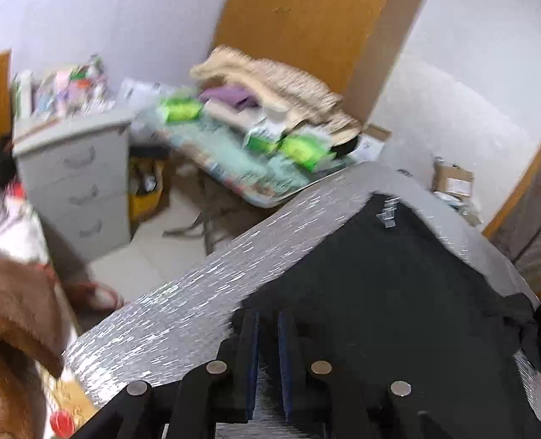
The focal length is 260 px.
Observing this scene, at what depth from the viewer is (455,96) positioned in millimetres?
1036

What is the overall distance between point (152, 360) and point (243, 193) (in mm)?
440

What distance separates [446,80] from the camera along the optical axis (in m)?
1.030

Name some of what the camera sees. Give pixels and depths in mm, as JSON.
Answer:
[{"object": "cluttered folding table", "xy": [255, 172], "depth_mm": 613}, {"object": "garment", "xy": [377, 273], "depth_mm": 223}]

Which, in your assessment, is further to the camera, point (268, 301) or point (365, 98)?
point (365, 98)

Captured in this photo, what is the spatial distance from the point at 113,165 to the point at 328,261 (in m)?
0.818

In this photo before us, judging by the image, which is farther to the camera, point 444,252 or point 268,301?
point 444,252

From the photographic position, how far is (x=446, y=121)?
1.123 m

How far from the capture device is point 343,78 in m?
0.898

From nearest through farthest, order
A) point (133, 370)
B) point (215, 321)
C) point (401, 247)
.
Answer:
point (133, 370), point (215, 321), point (401, 247)

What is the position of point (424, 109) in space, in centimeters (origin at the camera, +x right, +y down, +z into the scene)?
(85.8, -64.8, 118.2)

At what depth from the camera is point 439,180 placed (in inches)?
44.87

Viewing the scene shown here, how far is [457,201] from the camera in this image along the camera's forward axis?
105.8cm

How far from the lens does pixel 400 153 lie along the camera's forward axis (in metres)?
1.363

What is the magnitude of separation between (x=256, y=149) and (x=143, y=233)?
2.256ft

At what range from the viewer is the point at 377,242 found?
26.3 centimetres

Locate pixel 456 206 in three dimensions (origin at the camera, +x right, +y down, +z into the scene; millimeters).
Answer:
(928, -95, 1056)

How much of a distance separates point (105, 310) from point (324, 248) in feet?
2.828
